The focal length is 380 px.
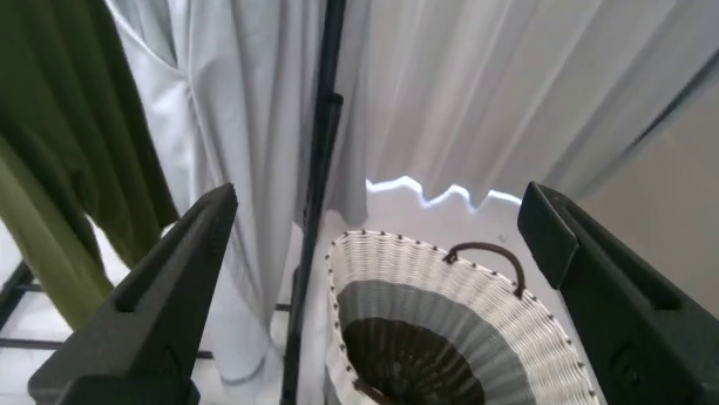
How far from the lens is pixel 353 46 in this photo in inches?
17.70

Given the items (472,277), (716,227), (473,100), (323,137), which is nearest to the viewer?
(323,137)

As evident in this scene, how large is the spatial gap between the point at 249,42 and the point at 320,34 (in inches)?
4.42

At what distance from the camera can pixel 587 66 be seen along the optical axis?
1103mm

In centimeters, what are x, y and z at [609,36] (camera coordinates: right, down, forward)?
(68.1, -45.1, 103.7)

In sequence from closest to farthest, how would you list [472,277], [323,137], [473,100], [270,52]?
[270,52], [323,137], [472,277], [473,100]

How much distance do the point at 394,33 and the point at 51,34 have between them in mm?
813

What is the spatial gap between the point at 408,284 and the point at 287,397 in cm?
40.5

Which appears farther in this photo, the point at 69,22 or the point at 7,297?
the point at 7,297

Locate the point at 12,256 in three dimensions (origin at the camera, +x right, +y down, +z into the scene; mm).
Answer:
(-953, 148, 998)

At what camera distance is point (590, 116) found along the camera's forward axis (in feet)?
4.09

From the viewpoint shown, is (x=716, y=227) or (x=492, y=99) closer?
(x=716, y=227)

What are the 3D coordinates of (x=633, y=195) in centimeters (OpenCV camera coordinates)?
(79.3, -2.1, 110.2)

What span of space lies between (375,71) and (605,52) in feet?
2.13

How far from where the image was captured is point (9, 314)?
90.3cm

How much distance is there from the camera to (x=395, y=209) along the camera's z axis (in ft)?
4.67

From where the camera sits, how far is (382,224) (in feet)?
4.46

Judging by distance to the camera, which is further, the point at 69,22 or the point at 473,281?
the point at 473,281

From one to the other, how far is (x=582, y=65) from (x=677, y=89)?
0.37 m

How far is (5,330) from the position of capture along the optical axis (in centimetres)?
87.8

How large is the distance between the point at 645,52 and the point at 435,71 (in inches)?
23.45

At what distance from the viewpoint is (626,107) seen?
122.2 cm

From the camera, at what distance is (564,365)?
0.64m
